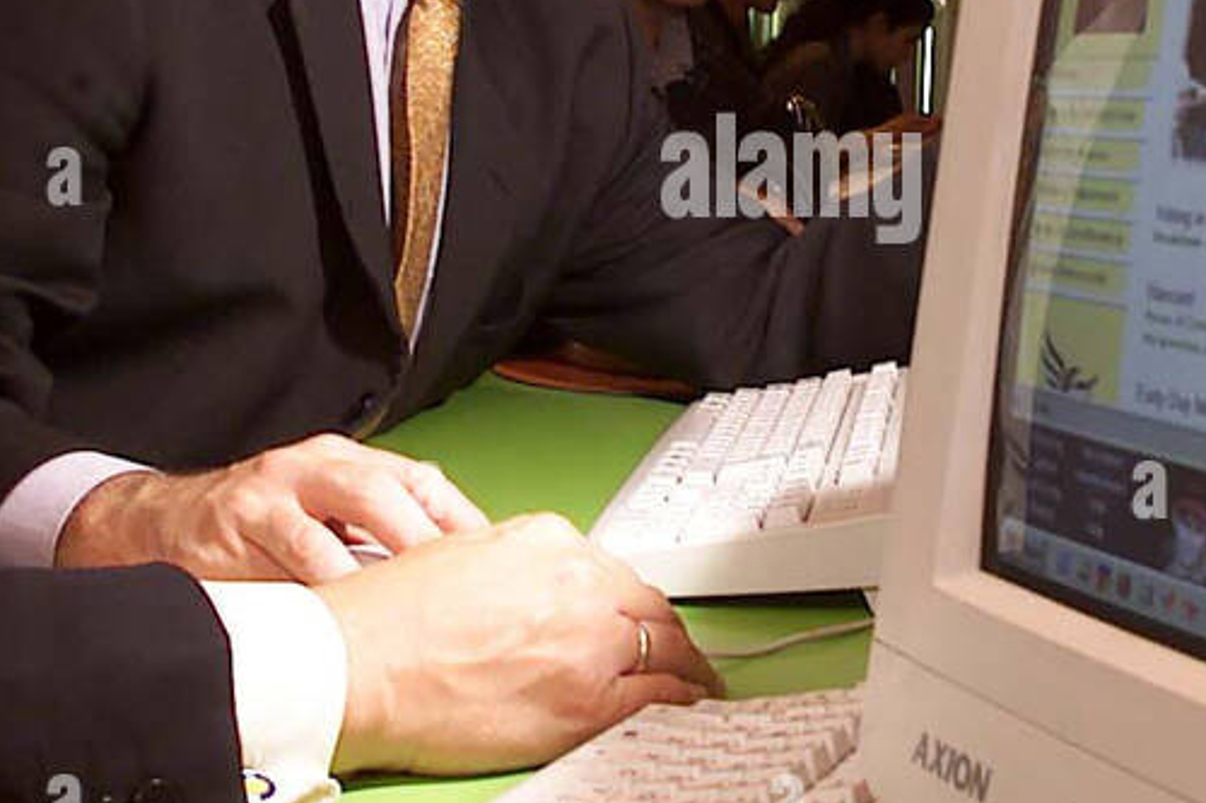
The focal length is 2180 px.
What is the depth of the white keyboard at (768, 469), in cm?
128.8
